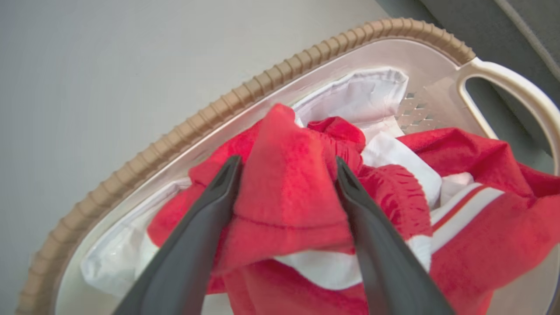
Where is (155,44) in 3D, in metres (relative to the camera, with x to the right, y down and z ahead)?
(-0.151, -0.129, 0.251)

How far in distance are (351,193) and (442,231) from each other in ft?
0.303

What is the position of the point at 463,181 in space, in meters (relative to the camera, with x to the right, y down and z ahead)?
(0.124, 0.020, 0.140)

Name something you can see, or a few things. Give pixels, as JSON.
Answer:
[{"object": "clothing", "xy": [284, 206]}]

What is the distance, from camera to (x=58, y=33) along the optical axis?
0.767ft

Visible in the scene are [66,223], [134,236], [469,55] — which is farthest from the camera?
[469,55]

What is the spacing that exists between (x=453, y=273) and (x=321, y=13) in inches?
12.74

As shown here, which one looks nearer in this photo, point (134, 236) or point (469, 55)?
point (134, 236)

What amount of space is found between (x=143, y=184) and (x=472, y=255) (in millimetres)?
176

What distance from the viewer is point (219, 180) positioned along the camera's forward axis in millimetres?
89

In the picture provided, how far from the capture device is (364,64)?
6.13 inches

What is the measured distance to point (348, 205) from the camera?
0.079 metres

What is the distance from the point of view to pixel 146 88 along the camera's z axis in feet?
0.797

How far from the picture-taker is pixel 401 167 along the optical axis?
0.113 metres

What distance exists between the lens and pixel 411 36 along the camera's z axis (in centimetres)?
13.8

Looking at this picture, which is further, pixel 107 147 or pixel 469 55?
pixel 107 147

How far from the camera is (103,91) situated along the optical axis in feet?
0.769

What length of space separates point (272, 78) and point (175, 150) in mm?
60
